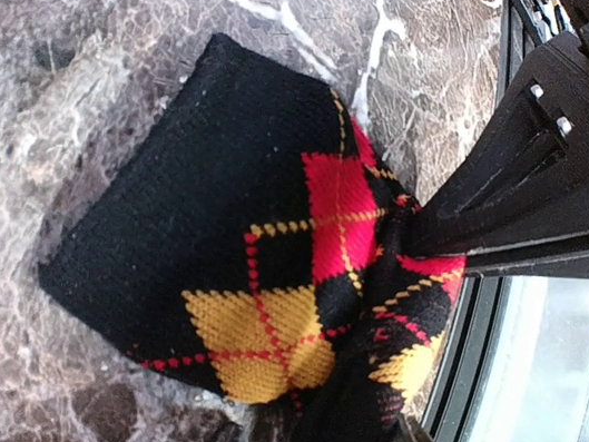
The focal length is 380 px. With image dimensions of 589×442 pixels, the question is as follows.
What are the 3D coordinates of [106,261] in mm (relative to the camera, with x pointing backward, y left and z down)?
(-77, 41, 8)

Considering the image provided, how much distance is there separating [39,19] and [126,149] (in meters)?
0.041

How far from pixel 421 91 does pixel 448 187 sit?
62 millimetres

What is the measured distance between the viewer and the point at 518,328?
8.19 inches

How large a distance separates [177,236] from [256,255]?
2.0 centimetres

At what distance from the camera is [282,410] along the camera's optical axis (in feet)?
0.344

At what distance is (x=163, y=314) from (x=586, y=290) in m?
0.488

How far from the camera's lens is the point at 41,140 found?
0.071 meters

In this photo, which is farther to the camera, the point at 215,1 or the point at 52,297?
the point at 215,1

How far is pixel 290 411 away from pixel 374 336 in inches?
1.42

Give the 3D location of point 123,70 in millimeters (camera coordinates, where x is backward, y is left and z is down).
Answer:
(-83, 42, -37)

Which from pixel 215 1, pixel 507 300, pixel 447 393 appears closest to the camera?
pixel 215 1

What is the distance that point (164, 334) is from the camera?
8.3 cm

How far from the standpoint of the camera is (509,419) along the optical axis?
0.206 m

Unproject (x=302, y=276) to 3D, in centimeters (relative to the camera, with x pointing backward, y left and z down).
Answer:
(-9.9, -0.2, 1.4)

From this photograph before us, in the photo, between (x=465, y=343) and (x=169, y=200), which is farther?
(x=465, y=343)

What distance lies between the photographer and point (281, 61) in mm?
111

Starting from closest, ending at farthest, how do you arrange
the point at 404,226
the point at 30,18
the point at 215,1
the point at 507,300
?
the point at 30,18 < the point at 215,1 < the point at 404,226 < the point at 507,300

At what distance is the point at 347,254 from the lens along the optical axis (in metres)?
0.109

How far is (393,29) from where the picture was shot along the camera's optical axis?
14.8 cm

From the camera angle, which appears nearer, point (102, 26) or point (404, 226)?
point (102, 26)

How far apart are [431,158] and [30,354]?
0.159 metres

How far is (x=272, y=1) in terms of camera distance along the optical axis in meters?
0.111
